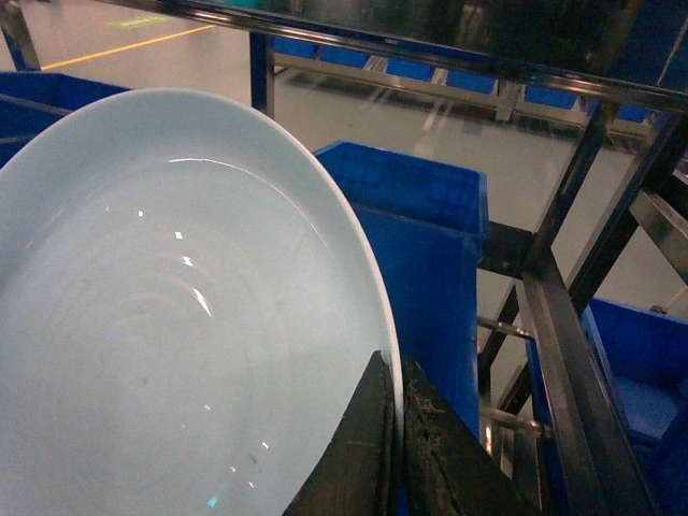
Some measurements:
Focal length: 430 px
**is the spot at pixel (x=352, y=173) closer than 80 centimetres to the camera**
Nope.

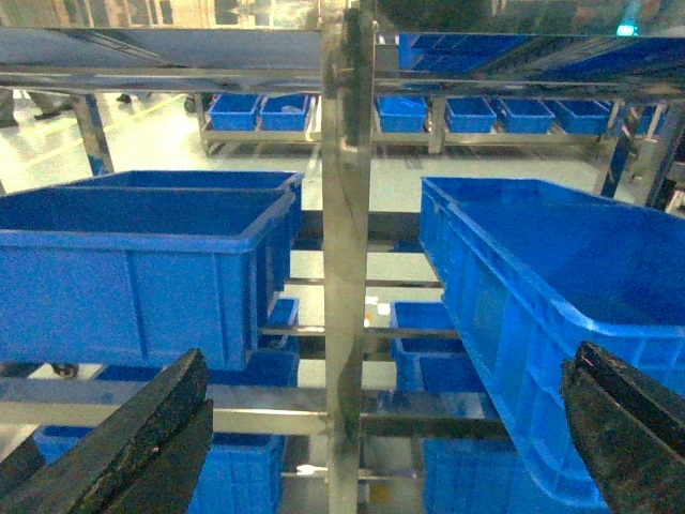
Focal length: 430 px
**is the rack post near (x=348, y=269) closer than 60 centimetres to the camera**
Yep.

